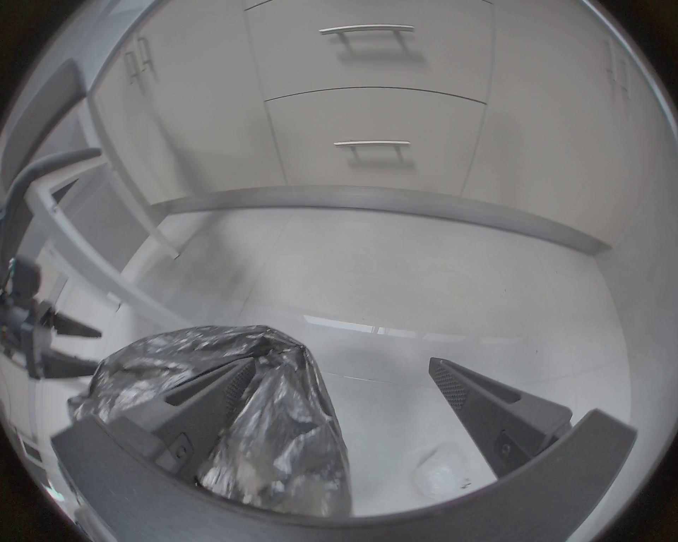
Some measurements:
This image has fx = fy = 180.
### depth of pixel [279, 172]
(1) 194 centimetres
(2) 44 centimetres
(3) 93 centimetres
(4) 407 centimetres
2

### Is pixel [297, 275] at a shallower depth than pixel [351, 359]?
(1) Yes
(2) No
2

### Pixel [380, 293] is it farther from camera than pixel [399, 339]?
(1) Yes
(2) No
1

